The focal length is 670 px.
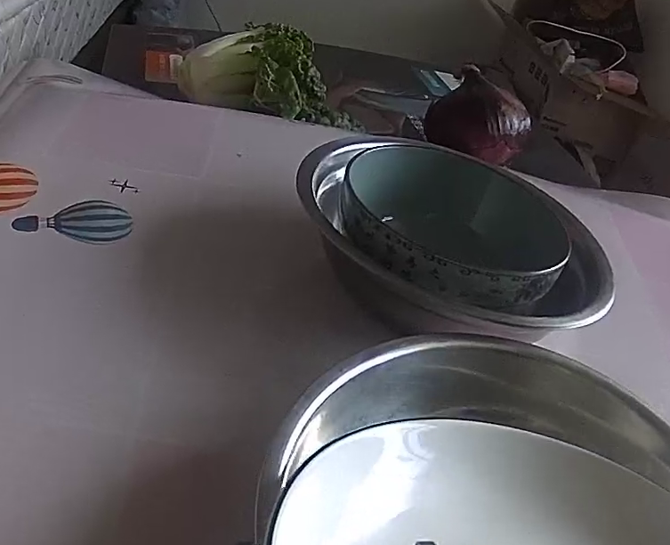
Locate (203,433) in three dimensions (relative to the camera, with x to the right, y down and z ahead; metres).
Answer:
(-0.049, 0.059, 0.238)

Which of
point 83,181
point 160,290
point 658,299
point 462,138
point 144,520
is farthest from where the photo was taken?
point 462,138

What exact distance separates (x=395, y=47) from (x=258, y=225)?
5.272 feet

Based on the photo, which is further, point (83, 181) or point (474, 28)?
point (474, 28)

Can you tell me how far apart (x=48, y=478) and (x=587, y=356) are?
277mm

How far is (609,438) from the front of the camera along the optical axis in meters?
0.25

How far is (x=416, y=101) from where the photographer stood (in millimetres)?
764

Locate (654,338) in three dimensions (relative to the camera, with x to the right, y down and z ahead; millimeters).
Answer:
(199, 35, 380)

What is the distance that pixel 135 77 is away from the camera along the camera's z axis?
64.2cm

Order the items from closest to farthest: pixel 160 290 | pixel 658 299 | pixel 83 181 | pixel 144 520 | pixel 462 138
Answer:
pixel 144 520 → pixel 160 290 → pixel 83 181 → pixel 658 299 → pixel 462 138

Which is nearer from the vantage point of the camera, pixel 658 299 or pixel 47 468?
pixel 47 468

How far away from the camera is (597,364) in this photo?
0.34 m

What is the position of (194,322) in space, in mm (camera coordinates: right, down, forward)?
(-62, 21, 287)

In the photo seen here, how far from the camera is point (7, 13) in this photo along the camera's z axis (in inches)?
23.94

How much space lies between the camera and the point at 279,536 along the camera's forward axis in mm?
159

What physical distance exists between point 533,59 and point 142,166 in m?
1.48

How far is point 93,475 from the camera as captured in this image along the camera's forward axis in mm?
211

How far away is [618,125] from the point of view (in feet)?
5.08

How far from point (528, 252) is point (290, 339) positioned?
12.8 centimetres

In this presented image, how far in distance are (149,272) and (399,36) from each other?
5.466ft

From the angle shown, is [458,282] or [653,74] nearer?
[458,282]

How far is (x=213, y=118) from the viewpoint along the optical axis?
1.524 feet

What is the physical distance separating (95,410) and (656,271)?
0.40 meters
